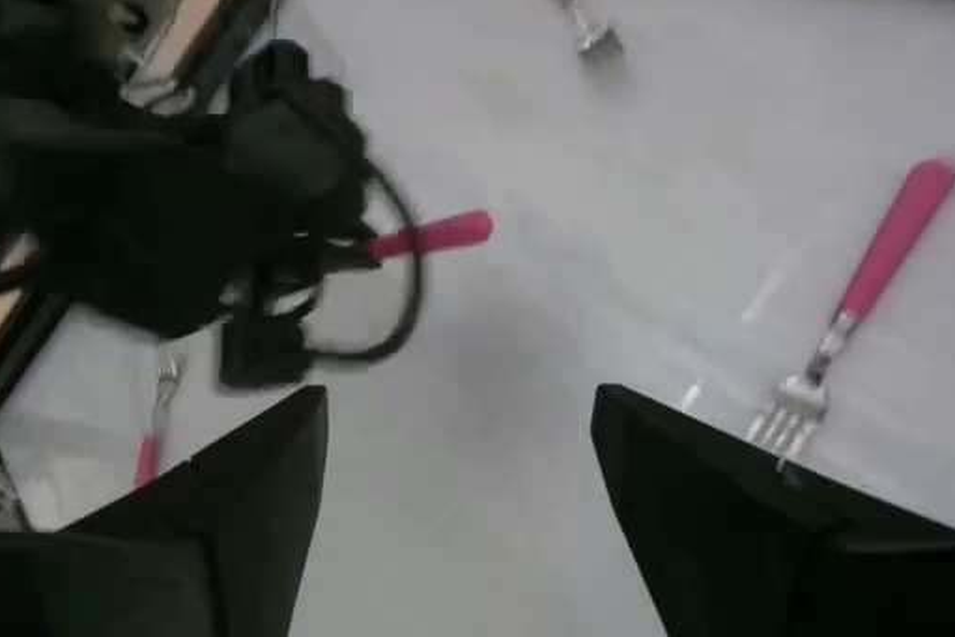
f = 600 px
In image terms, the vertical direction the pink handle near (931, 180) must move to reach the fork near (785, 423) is down.
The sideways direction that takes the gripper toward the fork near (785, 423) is right.
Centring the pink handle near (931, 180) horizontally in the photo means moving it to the left.
